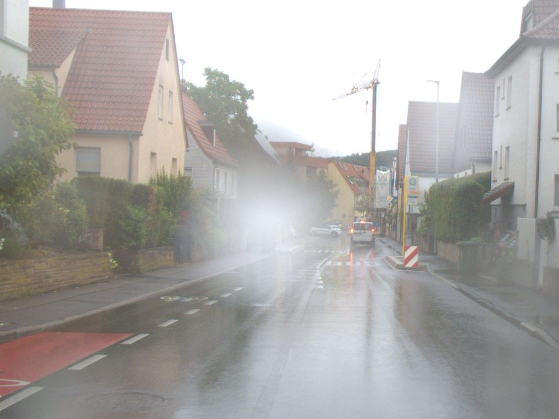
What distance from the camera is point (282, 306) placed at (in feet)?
161

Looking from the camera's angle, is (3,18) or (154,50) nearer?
(3,18)

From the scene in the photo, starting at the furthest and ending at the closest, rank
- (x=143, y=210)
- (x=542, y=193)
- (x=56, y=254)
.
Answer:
(x=542, y=193), (x=143, y=210), (x=56, y=254)

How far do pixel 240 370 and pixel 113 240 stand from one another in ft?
55.5

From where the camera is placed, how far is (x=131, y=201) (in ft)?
86.3

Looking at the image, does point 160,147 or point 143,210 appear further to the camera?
point 160,147

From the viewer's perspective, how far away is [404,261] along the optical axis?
103ft

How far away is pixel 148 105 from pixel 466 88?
74.8 feet

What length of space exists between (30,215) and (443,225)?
22247 mm

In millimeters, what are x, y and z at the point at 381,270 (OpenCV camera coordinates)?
(3773, 2168, 31571)

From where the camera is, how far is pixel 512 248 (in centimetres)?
2245

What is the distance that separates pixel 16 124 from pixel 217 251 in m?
21.3

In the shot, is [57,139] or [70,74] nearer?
[57,139]

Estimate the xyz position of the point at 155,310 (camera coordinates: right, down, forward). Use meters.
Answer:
(-3.85, 3.03, 27.41)

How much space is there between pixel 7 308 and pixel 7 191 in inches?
104

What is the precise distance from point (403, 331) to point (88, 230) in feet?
42.3

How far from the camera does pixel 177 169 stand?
3926 centimetres

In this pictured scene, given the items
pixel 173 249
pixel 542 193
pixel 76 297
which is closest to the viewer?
pixel 76 297

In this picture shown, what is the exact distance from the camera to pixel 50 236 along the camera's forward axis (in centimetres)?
2158

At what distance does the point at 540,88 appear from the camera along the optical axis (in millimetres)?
30999

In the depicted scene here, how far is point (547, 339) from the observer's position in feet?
37.2

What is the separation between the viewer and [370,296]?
1235 inches

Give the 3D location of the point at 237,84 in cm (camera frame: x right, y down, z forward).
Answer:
(-290, -839, 6119)
